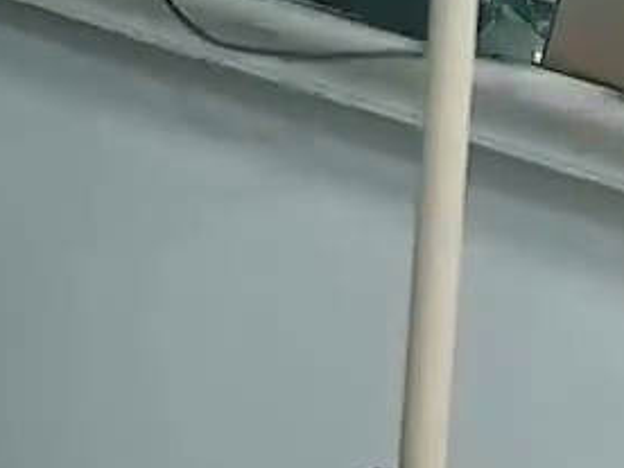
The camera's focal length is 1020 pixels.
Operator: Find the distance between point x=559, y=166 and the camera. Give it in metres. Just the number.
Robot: 0.352
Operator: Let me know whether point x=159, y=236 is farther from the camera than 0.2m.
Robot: Yes
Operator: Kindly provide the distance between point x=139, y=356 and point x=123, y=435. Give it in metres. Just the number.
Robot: 0.039
